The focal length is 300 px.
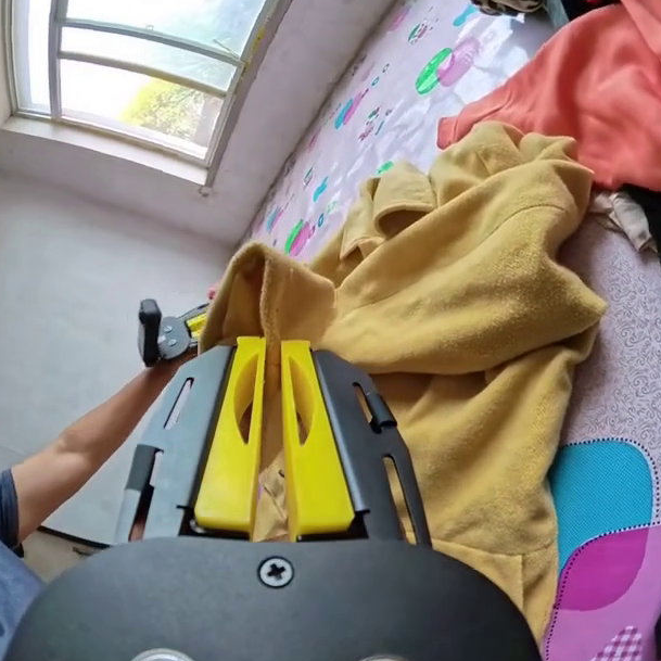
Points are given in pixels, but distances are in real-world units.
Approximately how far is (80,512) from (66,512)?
102mm

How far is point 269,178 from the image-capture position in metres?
2.06

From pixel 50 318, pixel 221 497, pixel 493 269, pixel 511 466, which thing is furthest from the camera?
pixel 50 318

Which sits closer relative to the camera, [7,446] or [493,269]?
[493,269]

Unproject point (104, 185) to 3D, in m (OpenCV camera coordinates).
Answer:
(-1.868, -1.283, 1.942)

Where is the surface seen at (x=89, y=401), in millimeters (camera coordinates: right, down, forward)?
(-1647, 503, 1632)

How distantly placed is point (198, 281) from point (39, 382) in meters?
1.55

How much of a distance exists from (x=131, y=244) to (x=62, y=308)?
82.9 cm

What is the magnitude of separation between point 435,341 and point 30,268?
276.0 centimetres

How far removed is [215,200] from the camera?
7.316ft

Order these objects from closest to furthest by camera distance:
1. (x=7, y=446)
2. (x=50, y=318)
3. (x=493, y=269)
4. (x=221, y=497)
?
(x=221, y=497), (x=493, y=269), (x=7, y=446), (x=50, y=318)

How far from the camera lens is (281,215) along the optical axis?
4.958 ft

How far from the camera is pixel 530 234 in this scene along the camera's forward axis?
0.733ft

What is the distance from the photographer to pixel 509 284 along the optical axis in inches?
9.47

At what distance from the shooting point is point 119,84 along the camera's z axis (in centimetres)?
140.5

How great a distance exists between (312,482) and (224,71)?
232.9cm

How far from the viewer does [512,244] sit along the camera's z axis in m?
0.24

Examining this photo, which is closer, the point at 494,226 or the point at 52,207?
the point at 494,226

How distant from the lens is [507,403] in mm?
247

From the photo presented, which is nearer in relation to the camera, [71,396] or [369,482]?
[369,482]

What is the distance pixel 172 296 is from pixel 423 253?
2380 mm

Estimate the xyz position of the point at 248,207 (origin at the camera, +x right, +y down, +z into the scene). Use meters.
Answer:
(-0.648, -1.017, 2.323)

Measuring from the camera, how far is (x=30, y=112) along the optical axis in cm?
126.2
